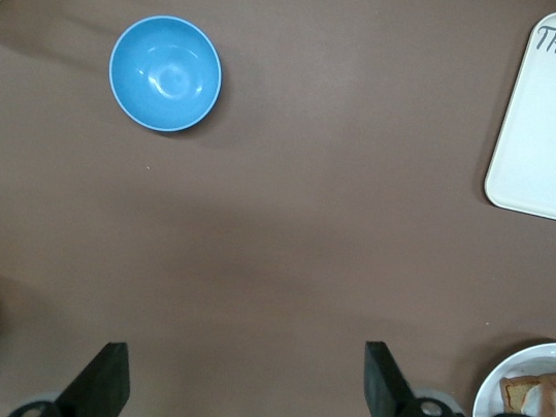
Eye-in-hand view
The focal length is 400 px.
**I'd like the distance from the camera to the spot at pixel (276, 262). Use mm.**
Around 579 mm.

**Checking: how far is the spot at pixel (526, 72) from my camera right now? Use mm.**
It's 535 mm away.

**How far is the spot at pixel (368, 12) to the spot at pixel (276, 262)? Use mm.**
360 mm or so.

